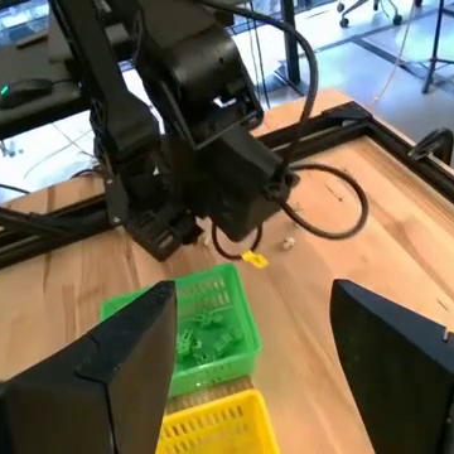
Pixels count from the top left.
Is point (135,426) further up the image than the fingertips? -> no
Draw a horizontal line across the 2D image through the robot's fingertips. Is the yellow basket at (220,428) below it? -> yes
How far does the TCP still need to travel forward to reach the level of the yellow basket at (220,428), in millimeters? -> 171 millimeters
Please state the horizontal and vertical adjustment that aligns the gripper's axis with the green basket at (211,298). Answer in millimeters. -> left by 22 millimeters; down by 180 millimeters
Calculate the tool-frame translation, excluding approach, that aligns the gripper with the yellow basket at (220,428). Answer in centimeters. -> left by 1.2 centimeters; down by 23.0 centimeters
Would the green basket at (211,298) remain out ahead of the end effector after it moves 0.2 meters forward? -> yes
